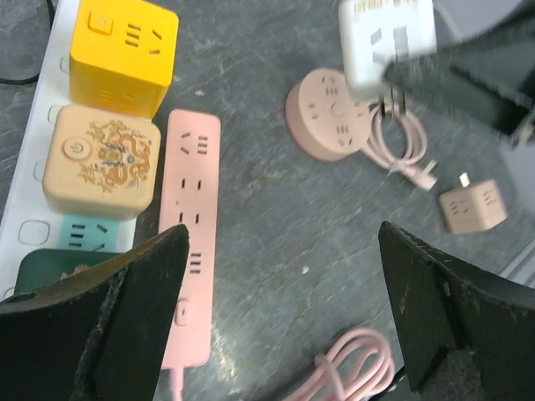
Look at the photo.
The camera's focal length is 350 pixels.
### Which horizontal direction in the image must a gripper holding the pink power strip @ [190, 180] go to deliver it to the white power strip @ [30, 228], left or right?
left

### Sliding the white power strip @ [30, 228] away from the pink power strip @ [190, 180]? Push it right or left, as the camera sees it?
left

